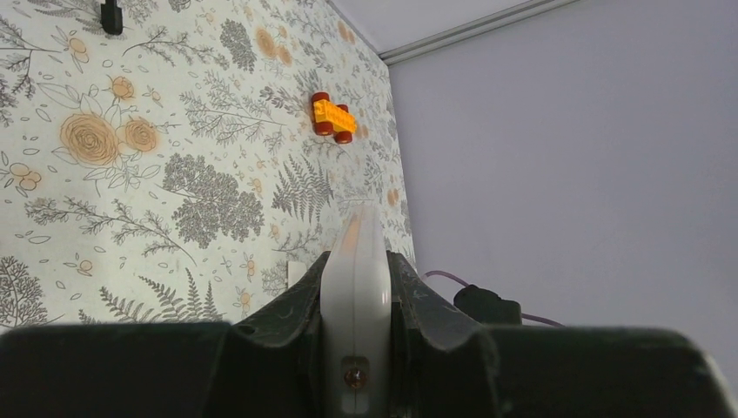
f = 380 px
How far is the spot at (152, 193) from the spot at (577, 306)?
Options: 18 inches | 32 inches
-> 32 inches
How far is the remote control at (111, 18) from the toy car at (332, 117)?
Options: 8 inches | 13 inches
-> 13 inches
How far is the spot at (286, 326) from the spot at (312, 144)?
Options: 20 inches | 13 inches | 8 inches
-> 20 inches
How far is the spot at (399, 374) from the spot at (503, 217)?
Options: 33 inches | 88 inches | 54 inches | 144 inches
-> 33 inches
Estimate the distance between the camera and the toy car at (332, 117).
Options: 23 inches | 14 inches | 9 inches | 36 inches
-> 23 inches
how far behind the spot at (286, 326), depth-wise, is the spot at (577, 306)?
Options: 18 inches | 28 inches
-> 28 inches
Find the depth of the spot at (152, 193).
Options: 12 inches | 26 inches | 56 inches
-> 12 inches
